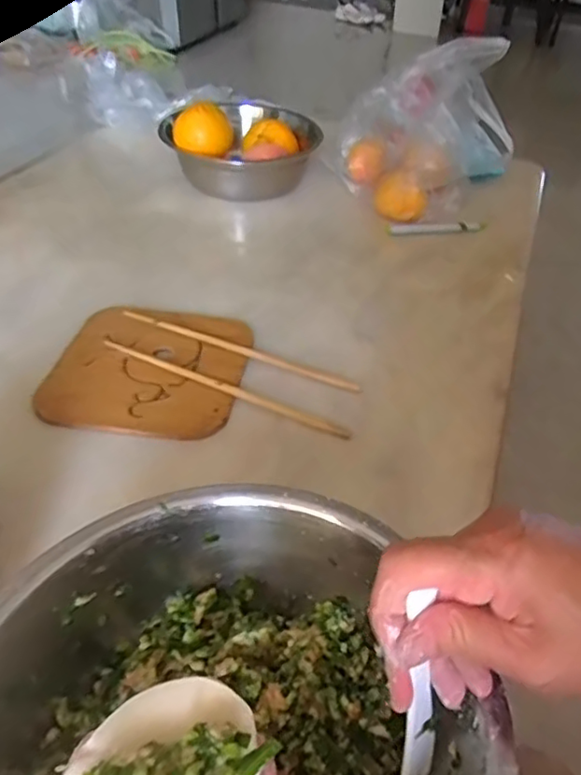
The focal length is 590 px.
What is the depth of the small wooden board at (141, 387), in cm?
52.6
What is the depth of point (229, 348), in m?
0.549
